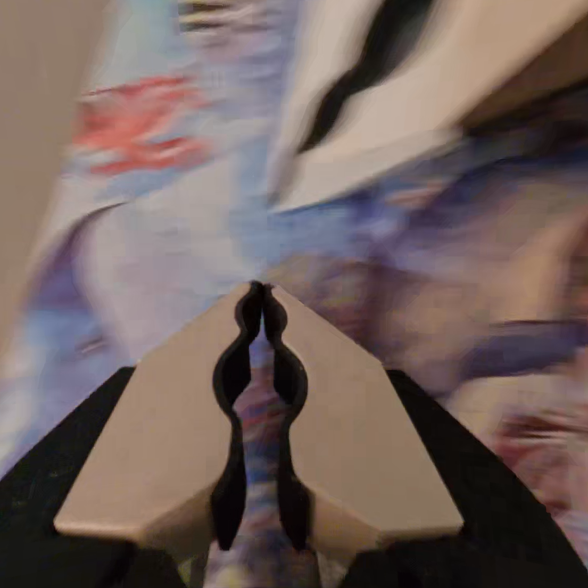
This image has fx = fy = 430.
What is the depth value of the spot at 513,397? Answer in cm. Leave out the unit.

14.4

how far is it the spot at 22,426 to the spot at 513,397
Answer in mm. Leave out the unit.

173

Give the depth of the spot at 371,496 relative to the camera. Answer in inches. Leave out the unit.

2.6

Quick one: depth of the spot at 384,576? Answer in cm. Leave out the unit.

5.6

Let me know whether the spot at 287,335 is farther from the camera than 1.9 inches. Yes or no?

Yes

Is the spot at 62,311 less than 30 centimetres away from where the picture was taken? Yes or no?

Yes

